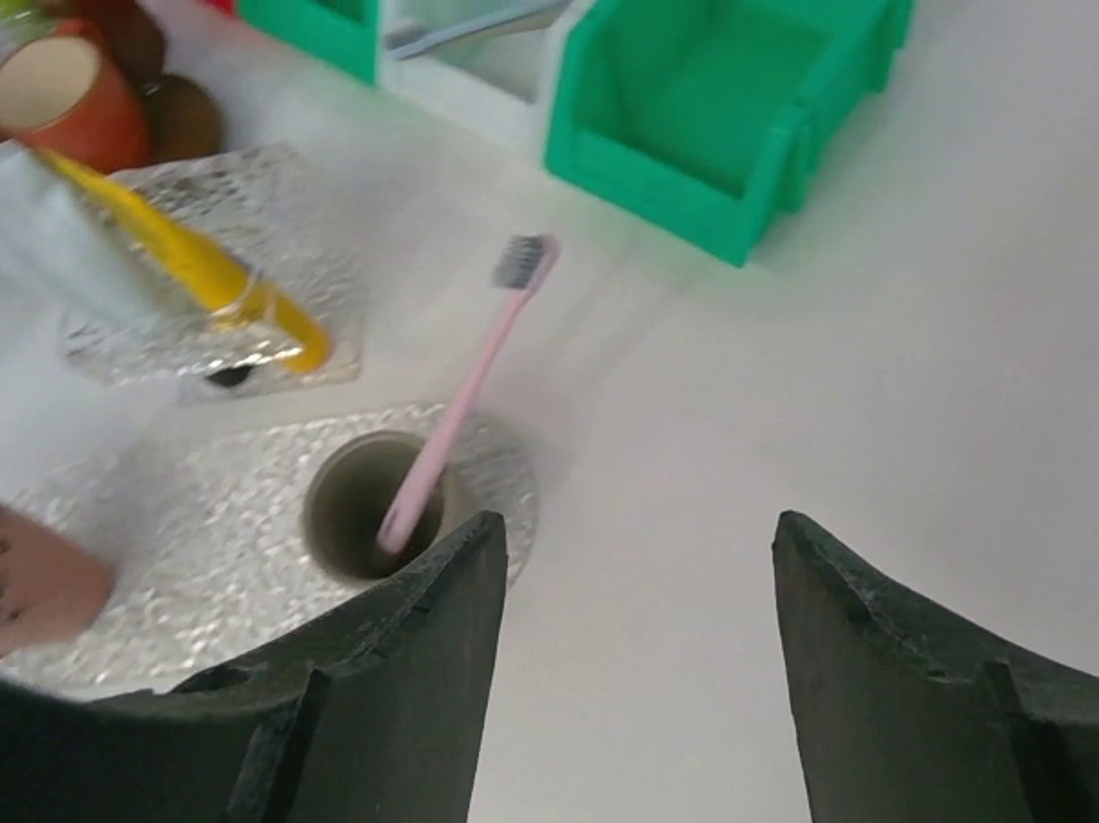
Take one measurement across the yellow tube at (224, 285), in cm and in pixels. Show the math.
Actual size ≈ 14.6 cm
Edges: (40, 153), (326, 359)
Apparent size = √((326 - 40)² + (359 - 153)²) = 352 px
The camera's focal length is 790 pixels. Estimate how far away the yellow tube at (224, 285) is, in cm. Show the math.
Depth = focal length · actual size / apparent size = 790 · 14.6 / 352 = 32.8 cm
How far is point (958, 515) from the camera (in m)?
0.341
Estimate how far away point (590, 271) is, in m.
0.411
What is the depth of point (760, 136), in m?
0.425
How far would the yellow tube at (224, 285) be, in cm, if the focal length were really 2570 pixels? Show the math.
Depth = focal length · actual size / apparent size = 2570 · 14.6 / 352 = 106.6 cm
